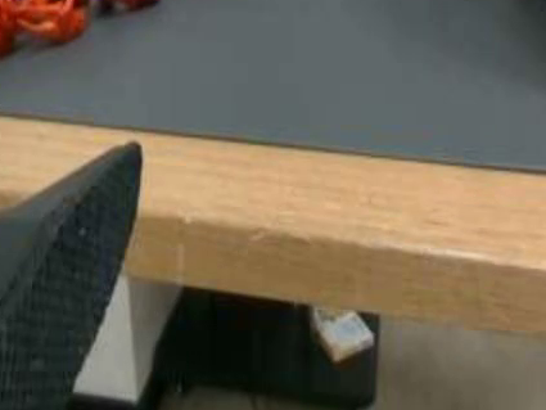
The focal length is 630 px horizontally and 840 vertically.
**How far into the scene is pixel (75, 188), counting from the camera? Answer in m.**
0.101 m

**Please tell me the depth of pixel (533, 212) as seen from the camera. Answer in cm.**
22.1 cm

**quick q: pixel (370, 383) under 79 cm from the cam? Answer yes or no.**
no

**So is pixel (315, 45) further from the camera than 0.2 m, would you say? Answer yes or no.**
yes

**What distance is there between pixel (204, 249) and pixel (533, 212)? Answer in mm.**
118 mm

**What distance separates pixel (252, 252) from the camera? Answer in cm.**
21.8 cm

